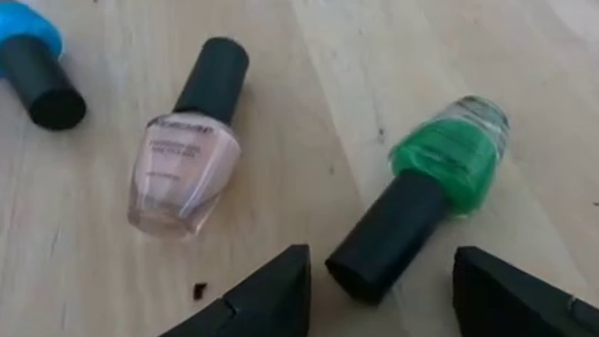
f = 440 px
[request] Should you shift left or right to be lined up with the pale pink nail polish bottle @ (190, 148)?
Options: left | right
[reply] left
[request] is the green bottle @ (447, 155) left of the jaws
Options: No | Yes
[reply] No
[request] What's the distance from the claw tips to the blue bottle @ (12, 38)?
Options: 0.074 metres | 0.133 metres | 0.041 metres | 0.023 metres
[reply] 0.133 metres
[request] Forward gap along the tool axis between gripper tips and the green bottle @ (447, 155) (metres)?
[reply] 0.006 metres
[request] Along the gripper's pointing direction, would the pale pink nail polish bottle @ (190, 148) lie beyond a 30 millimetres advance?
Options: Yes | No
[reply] No
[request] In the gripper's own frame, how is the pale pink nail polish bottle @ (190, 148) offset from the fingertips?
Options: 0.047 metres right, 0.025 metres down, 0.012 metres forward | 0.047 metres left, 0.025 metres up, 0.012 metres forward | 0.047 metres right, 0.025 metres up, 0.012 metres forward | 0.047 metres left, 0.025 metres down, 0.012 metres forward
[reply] 0.047 metres left, 0.025 metres up, 0.012 metres forward
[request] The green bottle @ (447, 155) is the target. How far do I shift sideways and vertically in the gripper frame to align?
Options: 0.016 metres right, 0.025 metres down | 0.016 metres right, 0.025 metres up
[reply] 0.016 metres right, 0.025 metres up
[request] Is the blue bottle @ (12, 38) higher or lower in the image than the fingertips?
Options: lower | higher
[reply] higher
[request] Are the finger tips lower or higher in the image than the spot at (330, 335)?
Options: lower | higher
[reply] higher
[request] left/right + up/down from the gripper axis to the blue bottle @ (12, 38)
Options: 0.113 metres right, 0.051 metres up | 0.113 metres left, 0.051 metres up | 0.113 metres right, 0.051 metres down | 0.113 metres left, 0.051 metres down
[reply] 0.113 metres left, 0.051 metres up
